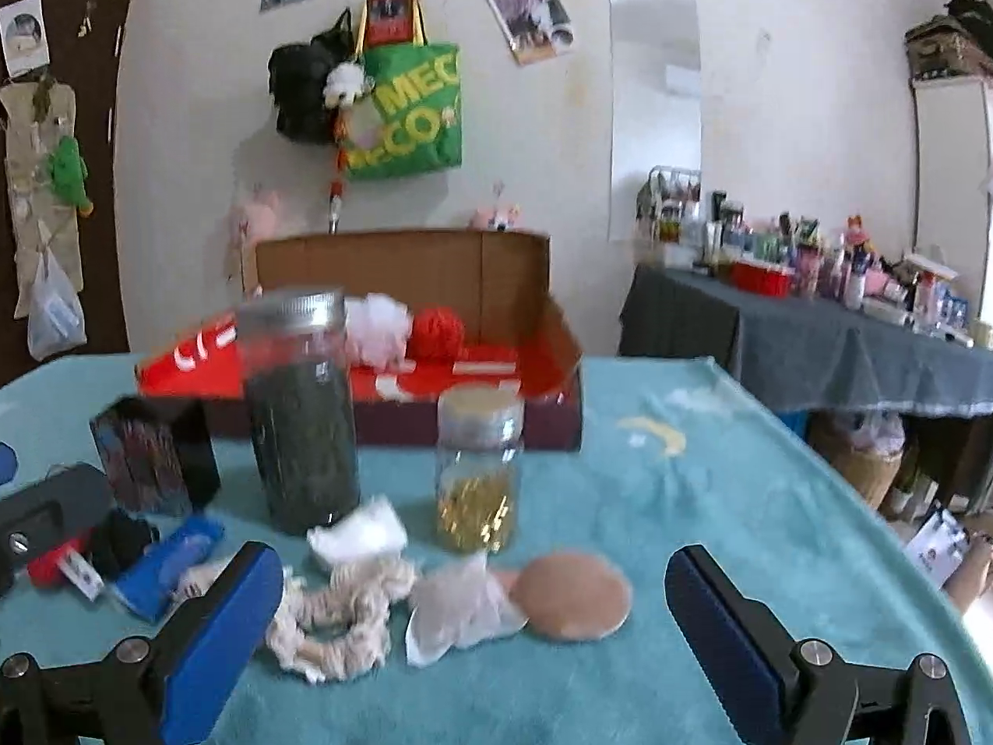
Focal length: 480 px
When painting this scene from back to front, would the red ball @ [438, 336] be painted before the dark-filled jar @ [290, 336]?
yes
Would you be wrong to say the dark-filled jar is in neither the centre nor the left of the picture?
yes
